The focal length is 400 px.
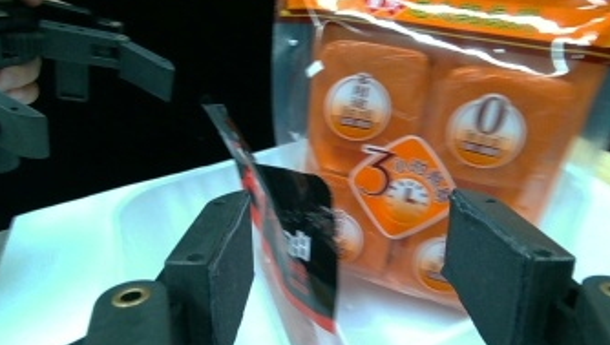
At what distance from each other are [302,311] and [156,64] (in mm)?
184

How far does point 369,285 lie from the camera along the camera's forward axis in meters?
0.272

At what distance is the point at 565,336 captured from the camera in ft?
0.220

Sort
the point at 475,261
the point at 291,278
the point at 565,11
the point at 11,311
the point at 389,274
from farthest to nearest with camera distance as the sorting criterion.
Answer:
the point at 11,311, the point at 389,274, the point at 565,11, the point at 291,278, the point at 475,261

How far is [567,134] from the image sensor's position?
0.626 ft

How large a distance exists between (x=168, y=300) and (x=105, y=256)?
30.0 cm

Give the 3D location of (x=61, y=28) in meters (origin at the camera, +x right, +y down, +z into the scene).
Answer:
(-0.150, -0.088, 0.252)

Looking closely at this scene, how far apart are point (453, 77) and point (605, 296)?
15.3cm

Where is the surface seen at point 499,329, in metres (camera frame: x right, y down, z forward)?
(0.040, 0.032, 0.078)

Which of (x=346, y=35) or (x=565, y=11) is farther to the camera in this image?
(x=346, y=35)

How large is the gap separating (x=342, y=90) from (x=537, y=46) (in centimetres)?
9.6

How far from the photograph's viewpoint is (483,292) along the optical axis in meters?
0.084

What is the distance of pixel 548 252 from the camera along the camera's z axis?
0.071 m

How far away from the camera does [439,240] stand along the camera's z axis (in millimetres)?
222

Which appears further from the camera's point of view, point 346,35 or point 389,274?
point 389,274

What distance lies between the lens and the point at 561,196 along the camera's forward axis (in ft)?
0.684

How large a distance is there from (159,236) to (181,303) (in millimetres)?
191

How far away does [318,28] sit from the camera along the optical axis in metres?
0.220

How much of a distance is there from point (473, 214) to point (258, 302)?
0.212 m

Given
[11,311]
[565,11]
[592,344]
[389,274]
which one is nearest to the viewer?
[592,344]

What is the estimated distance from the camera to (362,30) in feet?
0.687

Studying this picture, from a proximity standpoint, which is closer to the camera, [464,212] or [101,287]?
[464,212]

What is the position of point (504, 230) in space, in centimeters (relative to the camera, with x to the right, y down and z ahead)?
(4.1, 1.2, 7.9)
